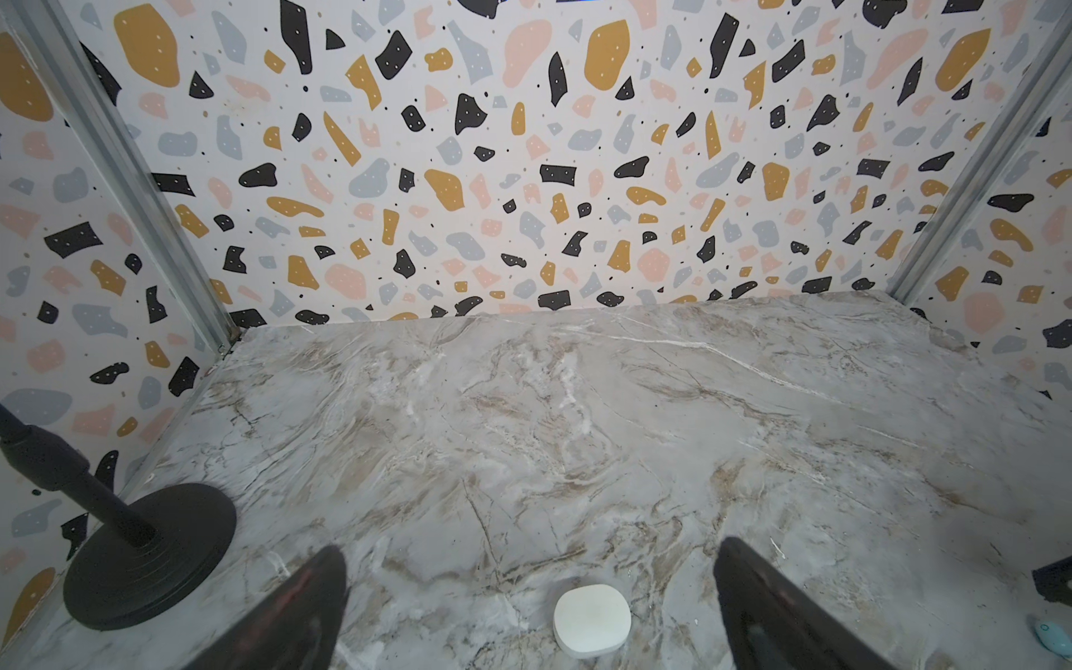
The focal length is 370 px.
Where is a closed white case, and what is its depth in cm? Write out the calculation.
Position in the image: (592, 619)
Edge pixels: (553, 632), (629, 609)
Size in pixels = sqrt((629 - 553)^2 + (632 - 609)^2) = 79 px
True size ≈ 6.1 cm
Distance from the camera = focal length * true size / size in pixels = 370 * 6.1 / 79 = 28.6 cm
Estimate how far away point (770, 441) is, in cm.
43.8
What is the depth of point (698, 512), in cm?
37.3
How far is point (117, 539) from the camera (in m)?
0.32
